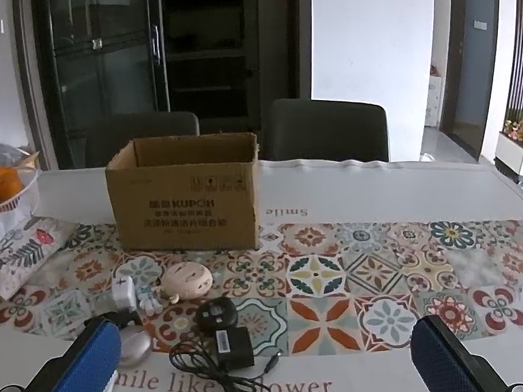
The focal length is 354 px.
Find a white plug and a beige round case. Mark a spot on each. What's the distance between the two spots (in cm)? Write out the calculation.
White plug: at (124, 289), depth ≈ 43.2 cm
Beige round case: at (186, 278), depth ≈ 46.5 cm
Offset across the image ≈ 7.9 cm
Depth offset = 46.5 - 43.2 = 3.3 cm
Distance = √(offset across the image² + depth offset²) = √(7.9² + 3.3²) = 8.6 cm
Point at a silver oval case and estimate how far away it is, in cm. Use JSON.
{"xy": [135, 348], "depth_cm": 37.3}
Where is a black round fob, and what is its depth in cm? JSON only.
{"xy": [215, 313], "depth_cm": 42.4}
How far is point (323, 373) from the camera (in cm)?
37.3
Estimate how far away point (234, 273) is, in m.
0.53
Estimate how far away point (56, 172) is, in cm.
90.9
